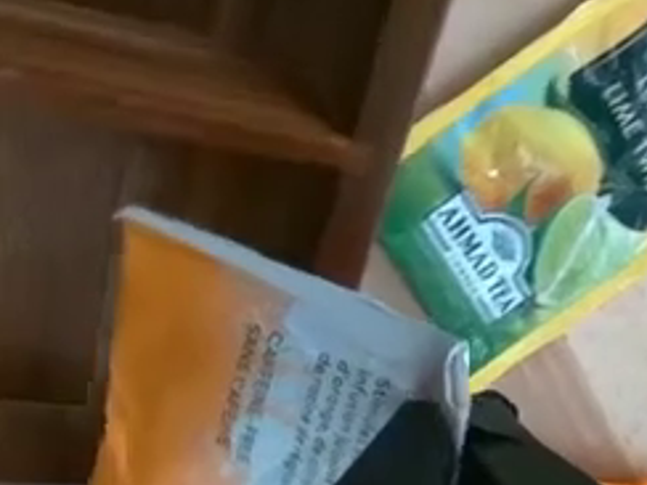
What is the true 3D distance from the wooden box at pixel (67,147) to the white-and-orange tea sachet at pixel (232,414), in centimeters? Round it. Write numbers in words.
six centimetres
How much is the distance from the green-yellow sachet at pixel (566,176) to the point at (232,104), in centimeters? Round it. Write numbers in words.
eight centimetres
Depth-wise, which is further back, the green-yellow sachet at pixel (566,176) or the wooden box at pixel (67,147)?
the green-yellow sachet
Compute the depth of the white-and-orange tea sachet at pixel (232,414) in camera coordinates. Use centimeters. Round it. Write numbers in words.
twelve centimetres
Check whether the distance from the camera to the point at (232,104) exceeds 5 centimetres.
yes
